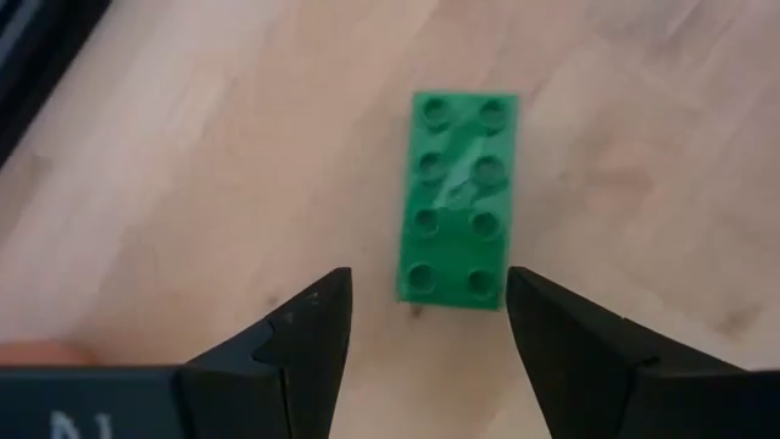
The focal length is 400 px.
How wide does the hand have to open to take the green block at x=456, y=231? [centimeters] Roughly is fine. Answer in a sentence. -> In reality, the green block at x=456, y=231 is 3 cm wide.
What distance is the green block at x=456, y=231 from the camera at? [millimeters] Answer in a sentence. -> The camera is separated from the green block at x=456, y=231 by 115 mm.
